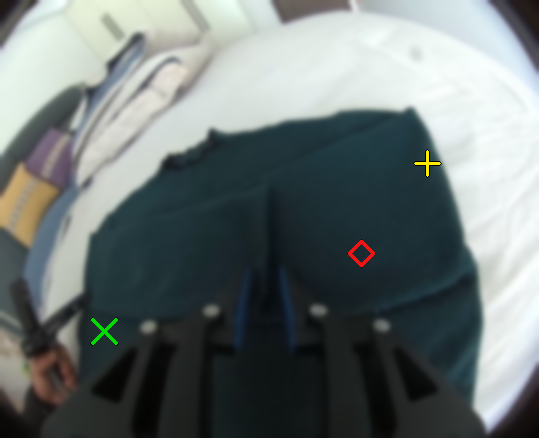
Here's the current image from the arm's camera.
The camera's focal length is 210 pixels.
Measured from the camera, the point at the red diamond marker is 4.5 inches away.
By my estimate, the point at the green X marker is 7.0 inches from the camera.
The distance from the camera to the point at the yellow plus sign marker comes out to 4.5 inches.
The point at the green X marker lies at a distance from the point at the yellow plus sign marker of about 14.8 inches.
